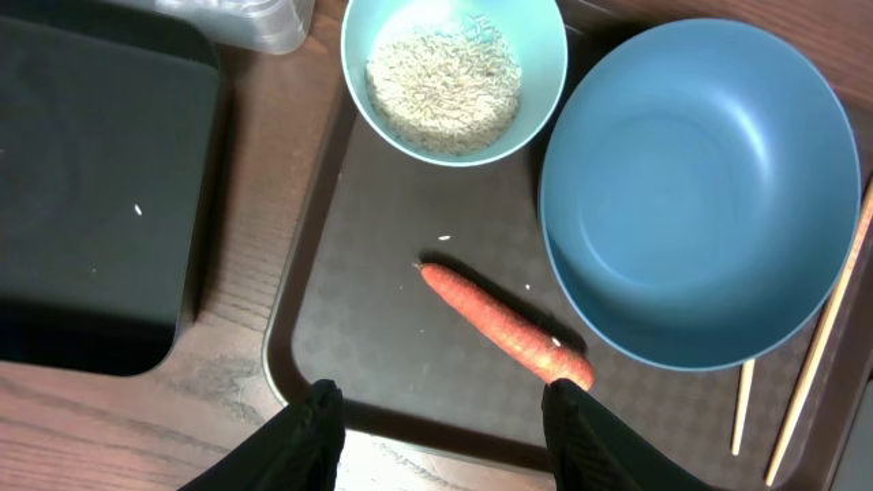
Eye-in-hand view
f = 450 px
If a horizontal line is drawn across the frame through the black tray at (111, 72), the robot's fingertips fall below it.
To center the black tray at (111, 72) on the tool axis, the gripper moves 0.190 m left and 0.051 m up.
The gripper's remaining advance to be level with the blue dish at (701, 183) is 0.217 m.
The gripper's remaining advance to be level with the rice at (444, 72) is 0.208 m.
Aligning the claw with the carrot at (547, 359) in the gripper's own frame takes 0.065 m right and 0.108 m down.
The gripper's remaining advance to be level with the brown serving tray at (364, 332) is 0.157 m.
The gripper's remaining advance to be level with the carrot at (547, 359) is 0.140 m.
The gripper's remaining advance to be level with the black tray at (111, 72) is 0.201 m.
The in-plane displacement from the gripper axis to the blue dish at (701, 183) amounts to 0.178 m right and 0.021 m down.
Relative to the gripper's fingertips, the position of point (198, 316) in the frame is higher.
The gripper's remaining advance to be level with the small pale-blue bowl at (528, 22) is 0.210 m.
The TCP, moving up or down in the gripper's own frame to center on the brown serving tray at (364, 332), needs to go 0.100 m down.
